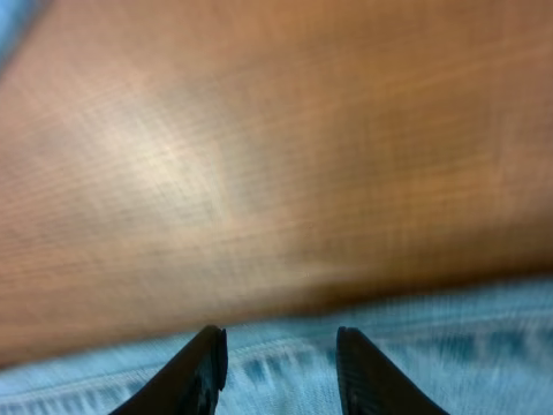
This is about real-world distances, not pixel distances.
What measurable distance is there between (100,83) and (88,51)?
0.039 ft

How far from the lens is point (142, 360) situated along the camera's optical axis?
0.15 meters

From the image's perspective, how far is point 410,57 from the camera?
0.310 feet

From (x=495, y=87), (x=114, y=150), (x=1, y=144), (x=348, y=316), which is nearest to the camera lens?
(x=495, y=87)

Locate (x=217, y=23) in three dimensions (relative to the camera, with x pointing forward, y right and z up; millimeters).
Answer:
(112, -18, 55)

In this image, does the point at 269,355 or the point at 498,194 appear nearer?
the point at 498,194

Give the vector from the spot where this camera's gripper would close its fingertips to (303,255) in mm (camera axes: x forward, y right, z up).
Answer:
(20, 7, 20)

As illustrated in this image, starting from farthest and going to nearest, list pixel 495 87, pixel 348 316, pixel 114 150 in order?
1. pixel 114 150
2. pixel 348 316
3. pixel 495 87

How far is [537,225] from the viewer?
91 mm

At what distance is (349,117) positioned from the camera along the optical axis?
10.2cm

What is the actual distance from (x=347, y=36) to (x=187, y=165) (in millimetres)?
63

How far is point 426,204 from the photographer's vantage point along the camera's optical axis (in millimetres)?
99

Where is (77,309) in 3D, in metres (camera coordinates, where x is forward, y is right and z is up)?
(0.155, -0.082, -0.042)

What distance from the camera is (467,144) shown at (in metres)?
0.09

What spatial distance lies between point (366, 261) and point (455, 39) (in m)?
0.06

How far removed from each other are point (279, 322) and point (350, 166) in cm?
5.5

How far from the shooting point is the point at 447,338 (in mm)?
101

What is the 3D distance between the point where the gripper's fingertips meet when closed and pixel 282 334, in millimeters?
26

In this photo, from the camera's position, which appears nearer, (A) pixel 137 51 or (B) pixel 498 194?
(B) pixel 498 194

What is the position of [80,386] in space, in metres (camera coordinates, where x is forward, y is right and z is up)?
(0.163, -0.086, -0.078)

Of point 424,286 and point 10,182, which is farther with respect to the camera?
point 10,182

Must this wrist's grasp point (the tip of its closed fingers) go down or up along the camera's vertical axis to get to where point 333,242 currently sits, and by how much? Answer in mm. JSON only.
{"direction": "up", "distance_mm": 24}

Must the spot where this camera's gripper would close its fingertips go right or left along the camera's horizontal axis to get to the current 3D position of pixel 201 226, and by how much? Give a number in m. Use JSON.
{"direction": "left", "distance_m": 0.026}

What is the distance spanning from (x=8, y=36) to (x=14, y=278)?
101 millimetres

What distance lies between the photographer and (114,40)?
0.12 m

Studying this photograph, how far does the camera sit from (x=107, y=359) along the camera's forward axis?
15.4 cm

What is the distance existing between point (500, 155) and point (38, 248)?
171 millimetres
